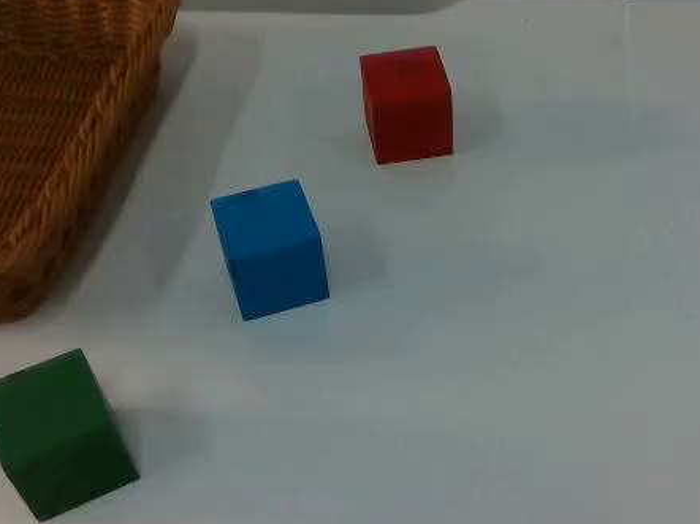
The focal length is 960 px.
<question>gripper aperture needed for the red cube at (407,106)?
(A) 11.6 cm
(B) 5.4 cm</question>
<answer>(B)</answer>
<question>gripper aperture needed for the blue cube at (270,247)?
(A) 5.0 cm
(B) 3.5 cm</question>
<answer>(A)</answer>
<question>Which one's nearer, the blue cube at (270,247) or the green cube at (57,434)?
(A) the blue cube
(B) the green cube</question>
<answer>(B)</answer>
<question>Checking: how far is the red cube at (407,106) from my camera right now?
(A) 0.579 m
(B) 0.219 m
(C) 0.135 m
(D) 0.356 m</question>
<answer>(A)</answer>
